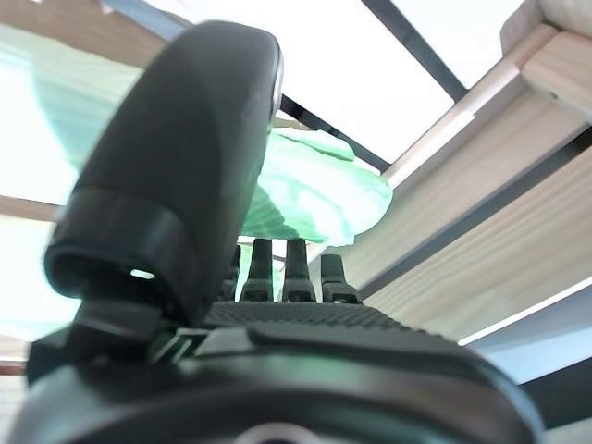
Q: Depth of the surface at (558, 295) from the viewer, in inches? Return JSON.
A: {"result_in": 5.9}
